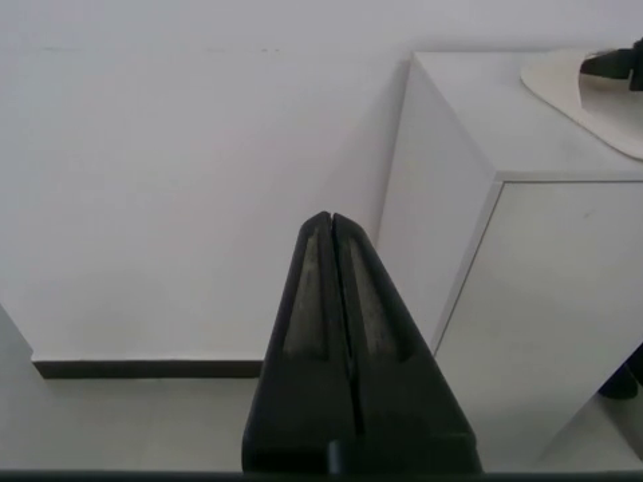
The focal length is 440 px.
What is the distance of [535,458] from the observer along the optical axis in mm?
798

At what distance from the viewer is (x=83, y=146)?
583 millimetres

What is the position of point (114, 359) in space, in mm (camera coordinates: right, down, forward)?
(-451, 258, 918)

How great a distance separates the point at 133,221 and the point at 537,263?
1.856 ft

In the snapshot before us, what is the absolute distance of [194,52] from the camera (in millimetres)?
520

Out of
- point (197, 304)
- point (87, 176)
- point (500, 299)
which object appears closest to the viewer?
point (500, 299)

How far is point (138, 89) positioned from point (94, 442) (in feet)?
2.386

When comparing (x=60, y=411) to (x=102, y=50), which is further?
(x=60, y=411)

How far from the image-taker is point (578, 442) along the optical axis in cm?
85.8

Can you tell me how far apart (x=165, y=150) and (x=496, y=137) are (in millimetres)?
428

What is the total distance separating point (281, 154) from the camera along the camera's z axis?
0.627 meters

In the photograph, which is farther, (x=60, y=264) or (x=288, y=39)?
(x=60, y=264)

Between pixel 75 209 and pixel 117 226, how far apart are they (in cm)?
6.5

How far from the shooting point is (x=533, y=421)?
682 mm

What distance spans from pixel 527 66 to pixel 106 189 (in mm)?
581

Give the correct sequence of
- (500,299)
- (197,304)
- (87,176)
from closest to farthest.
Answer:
(500,299)
(87,176)
(197,304)

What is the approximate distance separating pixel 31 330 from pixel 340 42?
788 mm

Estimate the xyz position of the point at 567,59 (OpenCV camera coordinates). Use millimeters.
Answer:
(287, -212, 526)

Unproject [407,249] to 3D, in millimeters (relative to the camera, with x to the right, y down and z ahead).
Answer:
(112, 12, 582)

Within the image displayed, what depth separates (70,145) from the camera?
580mm

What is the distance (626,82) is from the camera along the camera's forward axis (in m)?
0.504

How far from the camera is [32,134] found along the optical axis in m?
0.562

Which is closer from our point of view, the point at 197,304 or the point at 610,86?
the point at 610,86
